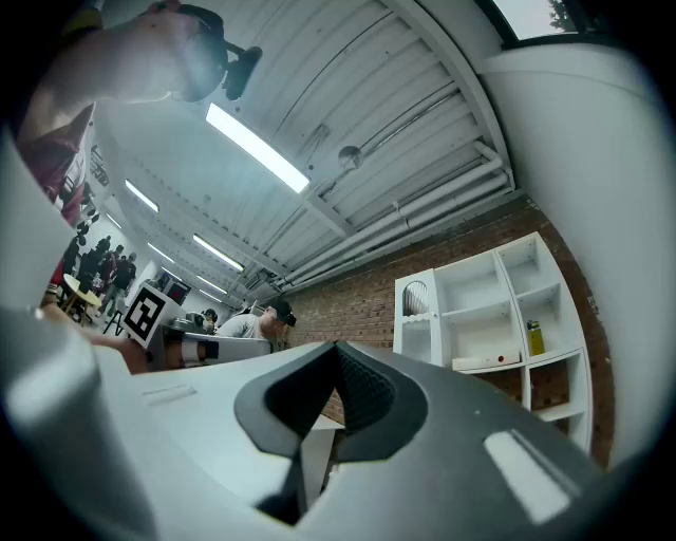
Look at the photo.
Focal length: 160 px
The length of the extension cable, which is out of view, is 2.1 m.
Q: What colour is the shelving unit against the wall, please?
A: The shelving unit is white.
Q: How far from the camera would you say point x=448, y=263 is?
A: 4.2 ft.
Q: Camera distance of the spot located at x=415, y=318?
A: The camera is 3.1 ft from the spot located at x=415, y=318.
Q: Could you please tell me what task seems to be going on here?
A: Someone seems to be holding or setting up a gripper near a shelving unit, though the exact task isn't clear.
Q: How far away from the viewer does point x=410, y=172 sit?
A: It's about 4.7 ft away.
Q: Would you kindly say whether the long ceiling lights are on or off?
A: The long ceiling lights are on.
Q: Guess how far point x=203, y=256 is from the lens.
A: Around 11.5 ft.
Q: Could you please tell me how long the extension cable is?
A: 2.1 m
